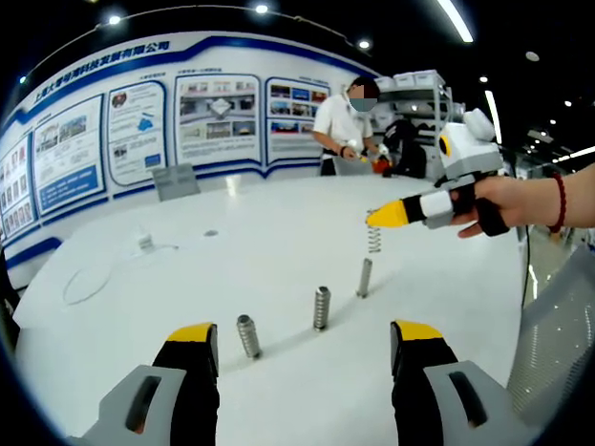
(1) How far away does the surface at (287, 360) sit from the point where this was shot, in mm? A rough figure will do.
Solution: 169 millimetres
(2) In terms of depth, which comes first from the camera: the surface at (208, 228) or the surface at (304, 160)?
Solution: the surface at (208, 228)
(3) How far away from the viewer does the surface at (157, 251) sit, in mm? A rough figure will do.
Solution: 379 millimetres
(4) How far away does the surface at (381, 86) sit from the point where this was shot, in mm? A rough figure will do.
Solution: 2060 millimetres
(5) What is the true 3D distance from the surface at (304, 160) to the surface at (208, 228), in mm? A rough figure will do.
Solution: 2262 millimetres
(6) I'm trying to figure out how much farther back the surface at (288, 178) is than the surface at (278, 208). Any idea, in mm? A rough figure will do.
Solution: 1901 millimetres
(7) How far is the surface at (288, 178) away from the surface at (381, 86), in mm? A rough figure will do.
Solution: 1797 millimetres
